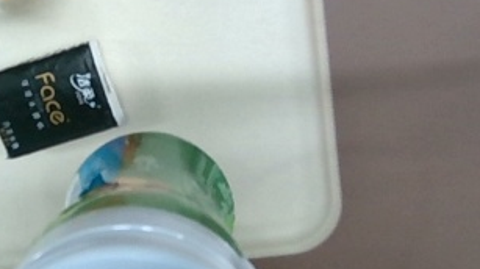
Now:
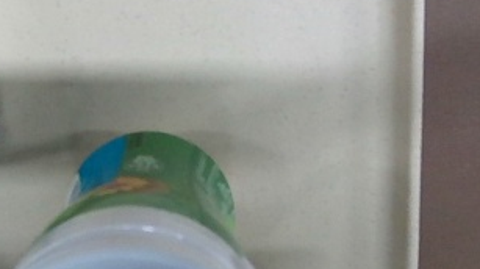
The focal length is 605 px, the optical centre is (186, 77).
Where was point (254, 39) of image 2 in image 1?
[244, 61]
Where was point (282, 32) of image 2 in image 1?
[258, 56]
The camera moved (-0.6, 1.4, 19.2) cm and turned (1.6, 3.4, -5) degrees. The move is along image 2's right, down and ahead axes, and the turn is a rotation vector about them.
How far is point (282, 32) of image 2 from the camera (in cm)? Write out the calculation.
In image 1: (258, 56)
Lens distortion: small
Without the rotation = (258, 56) rotated by (-1.6, -3.4, 5) degrees = (223, 78)
Shift in x = 223 − 282 = -59 px
Pixels from centre = 223 − 186 = 37 px
Depth = (focal length × move right − pixels from centre × move ahead) ÷ shift = (605 × (-0.6) − 37 × 19.2) ÷ (-59) = (-363 − 710.4) ÷ (-59) = -1073.4 ÷ (-59) = 18.2 cm
